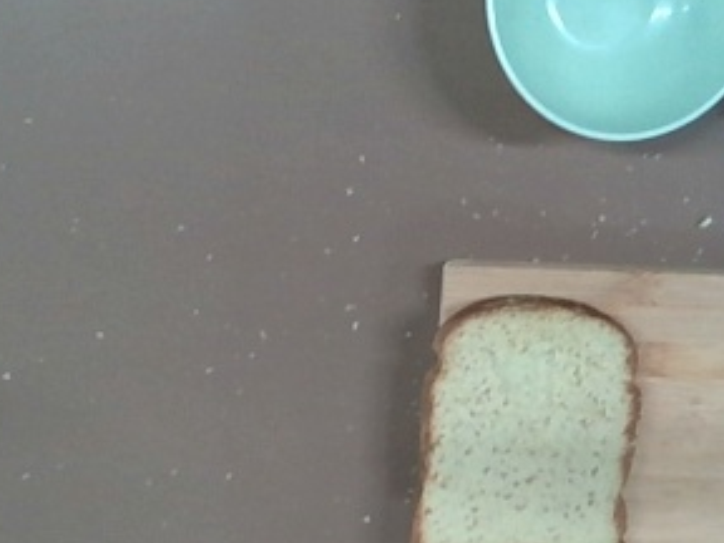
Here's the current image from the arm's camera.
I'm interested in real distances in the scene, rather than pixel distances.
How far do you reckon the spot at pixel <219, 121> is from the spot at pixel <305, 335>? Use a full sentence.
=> Measured in 3D, the distance from the spot at pixel <219, 121> to the spot at pixel <305, 335> is 11.4 cm.
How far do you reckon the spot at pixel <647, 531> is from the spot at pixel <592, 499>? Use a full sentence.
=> Measured in 3D, the distance from the spot at pixel <647, 531> to the spot at pixel <592, 499> is 4.7 cm.
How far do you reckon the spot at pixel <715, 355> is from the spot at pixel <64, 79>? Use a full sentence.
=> Measured in 3D, the distance from the spot at pixel <715, 355> to the spot at pixel <64, 79> is 34.7 cm.
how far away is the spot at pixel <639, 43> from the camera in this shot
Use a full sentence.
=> The picture puts the spot at pixel <639, 43> at a depth of 45.1 cm.
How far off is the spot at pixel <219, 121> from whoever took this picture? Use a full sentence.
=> The spot at pixel <219, 121> appears at a camera distance of 48.1 cm.
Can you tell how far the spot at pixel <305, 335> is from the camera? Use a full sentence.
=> From where the picture was taken, the spot at pixel <305, 335> is about 50.4 cm away.
